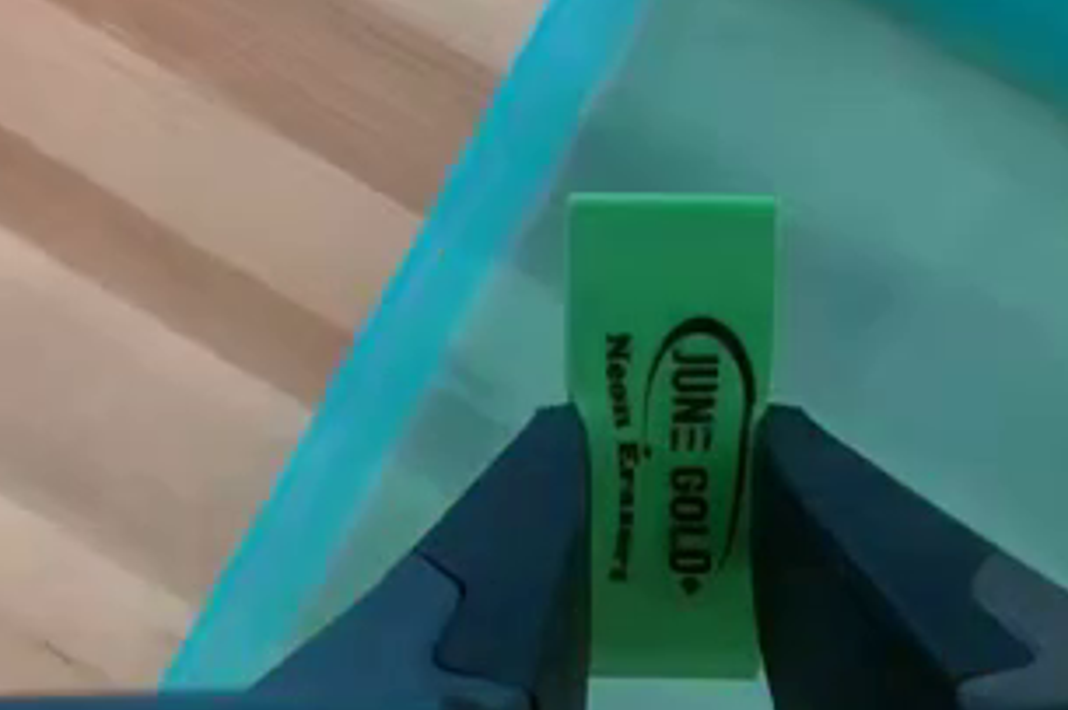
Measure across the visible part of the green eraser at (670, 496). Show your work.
Actual span ~ 4.3 cm
Endpoints: (670, 197), (670, 676)
Apparent span = 676 - 197 = 479 px
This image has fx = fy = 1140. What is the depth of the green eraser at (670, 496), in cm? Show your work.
Distance = focal length * actual span / apparent span = 1140 * 4.3 / 479 = 10.2 cm
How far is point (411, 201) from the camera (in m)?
0.228
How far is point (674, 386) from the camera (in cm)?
9.9
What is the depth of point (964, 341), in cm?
22.9
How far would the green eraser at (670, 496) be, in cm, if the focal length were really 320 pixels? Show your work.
Distance = focal length * actual span / apparent span = 320 * 4.3 / 479 = 2.9 cm
